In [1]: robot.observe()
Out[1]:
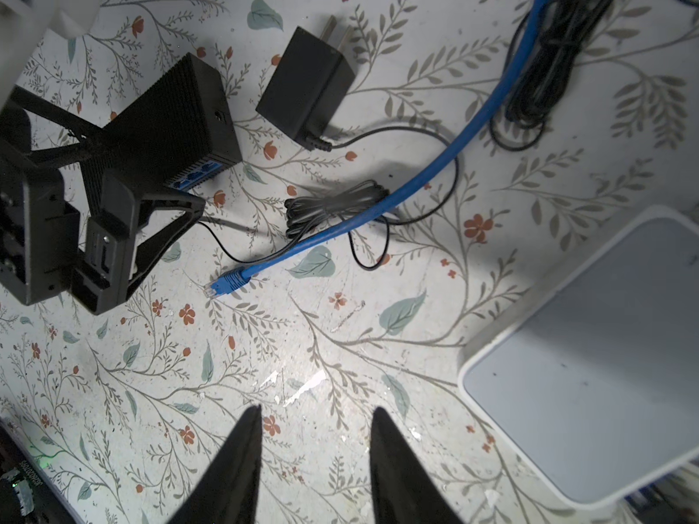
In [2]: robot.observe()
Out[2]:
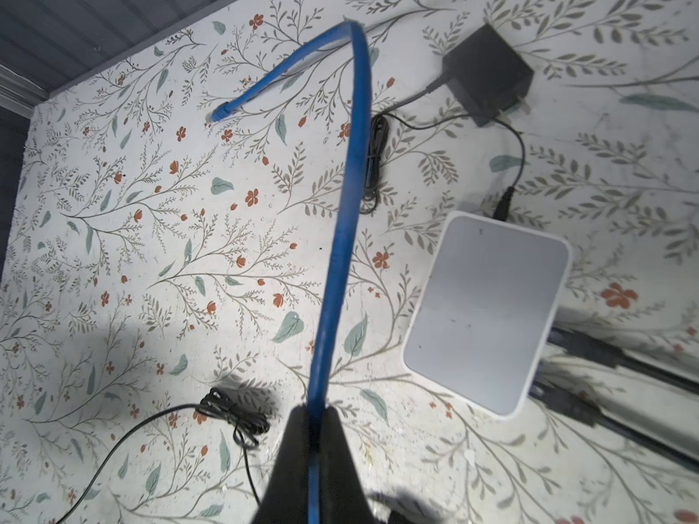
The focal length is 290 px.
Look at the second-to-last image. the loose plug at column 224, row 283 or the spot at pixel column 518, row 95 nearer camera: The spot at pixel column 518, row 95
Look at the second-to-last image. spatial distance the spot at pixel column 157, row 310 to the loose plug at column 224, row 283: 0.09 meters
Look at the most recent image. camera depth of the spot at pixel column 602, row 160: 0.20 meters
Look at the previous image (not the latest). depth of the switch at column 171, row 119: 0.18 meters
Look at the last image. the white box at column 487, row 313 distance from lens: 0.19 meters
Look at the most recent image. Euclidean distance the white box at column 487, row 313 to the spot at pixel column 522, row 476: 0.09 meters
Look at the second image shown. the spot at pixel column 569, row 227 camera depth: 0.20 meters
